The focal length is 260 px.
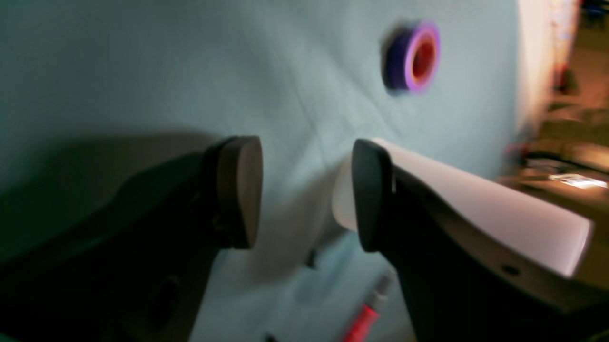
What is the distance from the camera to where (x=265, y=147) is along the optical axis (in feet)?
0.474

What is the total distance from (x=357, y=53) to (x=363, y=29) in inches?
0.62

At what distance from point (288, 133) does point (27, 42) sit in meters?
0.108

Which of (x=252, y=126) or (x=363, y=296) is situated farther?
(x=363, y=296)

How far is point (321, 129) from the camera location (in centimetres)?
17.3

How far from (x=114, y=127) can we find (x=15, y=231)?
4.6 centimetres

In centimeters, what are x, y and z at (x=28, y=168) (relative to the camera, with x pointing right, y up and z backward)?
(-8.9, 0.1, -8.3)

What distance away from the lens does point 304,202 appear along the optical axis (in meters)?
0.179

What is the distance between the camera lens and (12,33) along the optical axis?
0.075 meters

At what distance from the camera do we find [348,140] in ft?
0.640

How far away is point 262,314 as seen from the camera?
181 mm

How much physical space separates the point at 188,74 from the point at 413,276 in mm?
114

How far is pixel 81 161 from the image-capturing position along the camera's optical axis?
0.092 m

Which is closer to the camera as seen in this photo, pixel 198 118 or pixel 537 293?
pixel 537 293

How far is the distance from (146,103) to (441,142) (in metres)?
0.321

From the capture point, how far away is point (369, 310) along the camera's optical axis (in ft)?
1.070

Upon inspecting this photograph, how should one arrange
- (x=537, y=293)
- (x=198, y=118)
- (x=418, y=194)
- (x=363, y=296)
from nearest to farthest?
(x=537, y=293)
(x=418, y=194)
(x=198, y=118)
(x=363, y=296)

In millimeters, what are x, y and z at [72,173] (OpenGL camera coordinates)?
(-82, -1, -91)

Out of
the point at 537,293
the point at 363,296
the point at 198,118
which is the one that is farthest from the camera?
the point at 363,296

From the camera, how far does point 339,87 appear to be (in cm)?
17.3

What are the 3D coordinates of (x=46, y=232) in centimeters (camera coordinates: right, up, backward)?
(-9.0, -2.1, -9.0)

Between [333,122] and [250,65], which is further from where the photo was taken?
[333,122]
